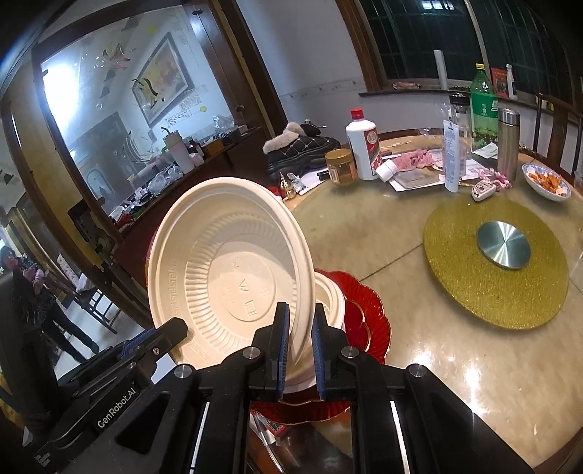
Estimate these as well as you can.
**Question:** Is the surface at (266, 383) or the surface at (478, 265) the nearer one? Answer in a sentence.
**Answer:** Between the surface at (266, 383) and the surface at (478, 265), the one that comes first in depth is the surface at (266, 383).

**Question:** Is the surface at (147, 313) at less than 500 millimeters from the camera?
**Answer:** No

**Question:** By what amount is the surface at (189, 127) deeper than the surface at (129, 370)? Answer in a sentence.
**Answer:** Compared with the surface at (129, 370), the surface at (189, 127) is farther from the lens by 1059 millimeters.

